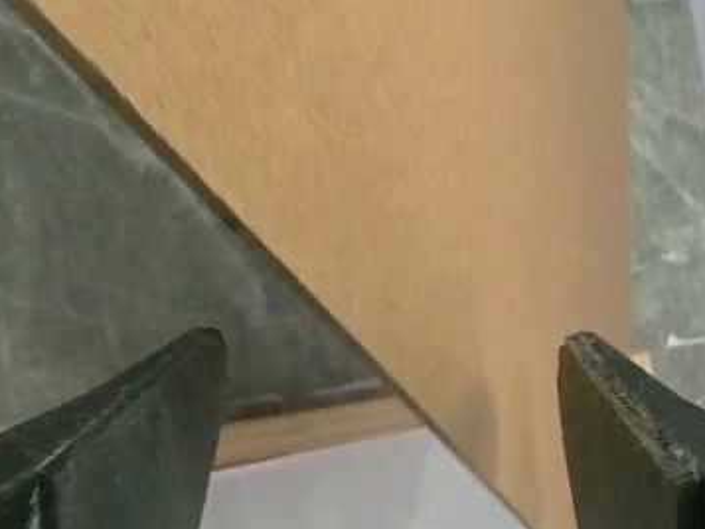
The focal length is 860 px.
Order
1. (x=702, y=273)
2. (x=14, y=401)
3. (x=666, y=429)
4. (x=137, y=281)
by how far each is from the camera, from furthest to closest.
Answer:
(x=702, y=273), (x=137, y=281), (x=14, y=401), (x=666, y=429)

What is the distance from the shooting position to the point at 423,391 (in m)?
0.14

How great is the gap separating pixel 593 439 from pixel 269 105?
64 millimetres

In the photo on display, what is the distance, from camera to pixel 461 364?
15.2 cm

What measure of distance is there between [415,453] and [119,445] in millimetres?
346

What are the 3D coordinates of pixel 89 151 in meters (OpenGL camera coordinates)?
(-0.111, 0.048, -0.373)

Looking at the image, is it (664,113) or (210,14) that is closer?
(210,14)

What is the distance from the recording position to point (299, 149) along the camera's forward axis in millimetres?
113

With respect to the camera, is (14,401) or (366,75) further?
(14,401)

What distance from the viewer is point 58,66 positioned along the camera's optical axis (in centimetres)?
37.3

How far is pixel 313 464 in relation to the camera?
1.326ft

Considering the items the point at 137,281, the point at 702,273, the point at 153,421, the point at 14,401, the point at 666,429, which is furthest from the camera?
the point at 702,273

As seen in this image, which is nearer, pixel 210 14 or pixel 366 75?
pixel 210 14

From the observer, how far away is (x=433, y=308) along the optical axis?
14.5 cm

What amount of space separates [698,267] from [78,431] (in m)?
0.57

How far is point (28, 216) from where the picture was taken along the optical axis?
0.36 metres

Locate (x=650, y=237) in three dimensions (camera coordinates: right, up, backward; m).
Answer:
(0.204, 0.018, -0.569)

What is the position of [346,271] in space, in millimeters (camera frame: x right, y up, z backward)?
(-1, -1, -120)

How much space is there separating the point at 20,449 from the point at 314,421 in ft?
0.97

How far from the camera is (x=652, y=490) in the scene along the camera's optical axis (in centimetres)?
8.9

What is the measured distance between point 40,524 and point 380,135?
3.02 inches

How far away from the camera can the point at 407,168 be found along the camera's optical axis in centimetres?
14.4
